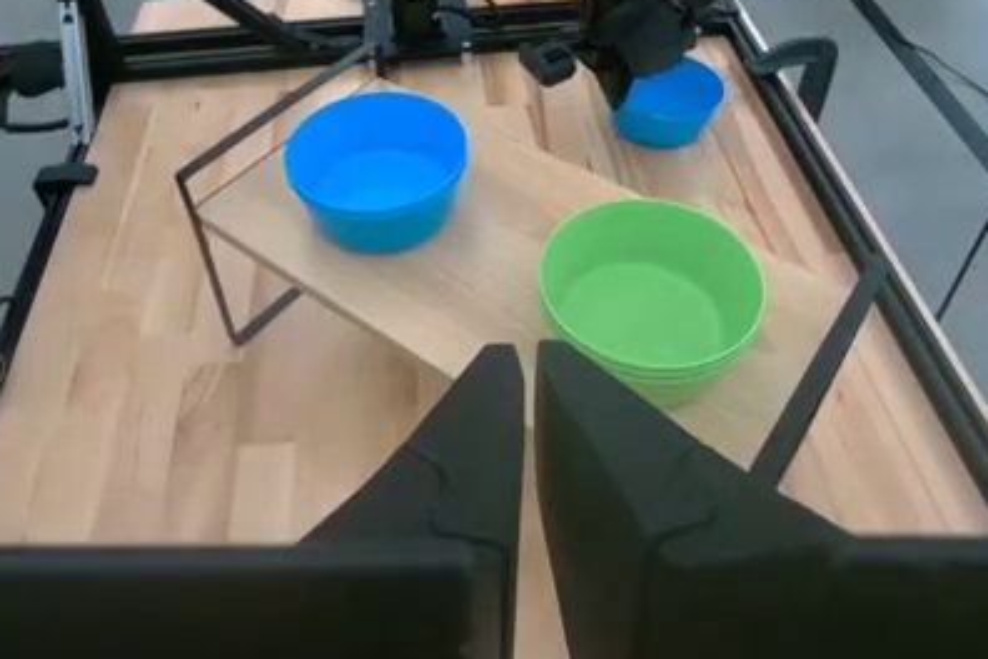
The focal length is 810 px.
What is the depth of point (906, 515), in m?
0.538
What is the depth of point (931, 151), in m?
2.079
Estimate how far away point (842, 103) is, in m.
2.234
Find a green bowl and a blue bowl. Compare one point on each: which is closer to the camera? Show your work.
Green bowl: at (649, 273), depth ≈ 48.2 cm
Blue bowl: at (377, 148), depth ≈ 58.4 cm
Compare the depths: 48.2 < 58.4
Closer to the camera: green bowl
